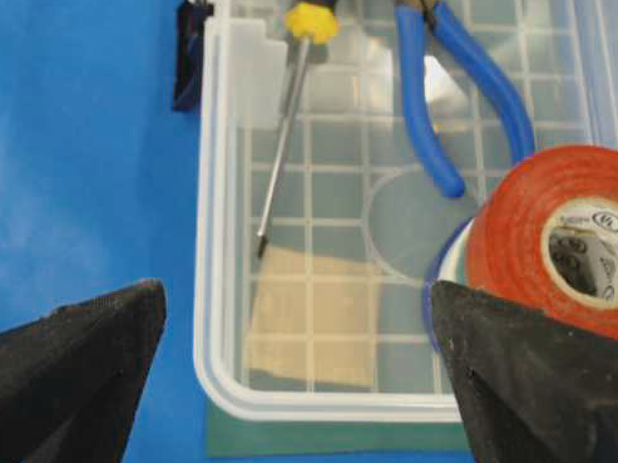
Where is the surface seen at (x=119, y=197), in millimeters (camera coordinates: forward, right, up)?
(333, -77, 14)

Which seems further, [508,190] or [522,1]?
[522,1]

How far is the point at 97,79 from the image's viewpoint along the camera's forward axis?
1.157 feet

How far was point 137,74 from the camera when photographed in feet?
1.163

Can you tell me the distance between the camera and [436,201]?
33.9cm

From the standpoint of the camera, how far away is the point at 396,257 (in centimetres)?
32.9

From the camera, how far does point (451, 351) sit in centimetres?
14.4

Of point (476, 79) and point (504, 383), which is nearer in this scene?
point (504, 383)

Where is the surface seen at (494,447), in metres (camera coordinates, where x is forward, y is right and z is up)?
(0.123, 0.028, -0.033)

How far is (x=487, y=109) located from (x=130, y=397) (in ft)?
0.853

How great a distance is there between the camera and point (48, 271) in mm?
320

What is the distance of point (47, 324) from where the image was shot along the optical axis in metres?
0.120

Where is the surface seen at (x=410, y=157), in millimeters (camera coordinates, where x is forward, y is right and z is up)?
(346, 43, 31)

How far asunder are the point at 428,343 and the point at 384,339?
1.7cm

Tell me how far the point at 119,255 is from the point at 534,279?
16.4 centimetres

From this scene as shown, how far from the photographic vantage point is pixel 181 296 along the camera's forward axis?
1.048 feet

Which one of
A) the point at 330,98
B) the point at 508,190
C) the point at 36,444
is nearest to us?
the point at 36,444

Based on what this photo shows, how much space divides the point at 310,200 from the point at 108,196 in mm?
82

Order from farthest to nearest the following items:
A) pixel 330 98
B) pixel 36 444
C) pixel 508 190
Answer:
1. pixel 330 98
2. pixel 508 190
3. pixel 36 444

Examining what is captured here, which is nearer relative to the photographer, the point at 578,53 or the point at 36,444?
the point at 36,444

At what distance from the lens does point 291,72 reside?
356 mm

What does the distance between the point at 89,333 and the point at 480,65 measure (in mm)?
274

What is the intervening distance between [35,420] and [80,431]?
0.095ft
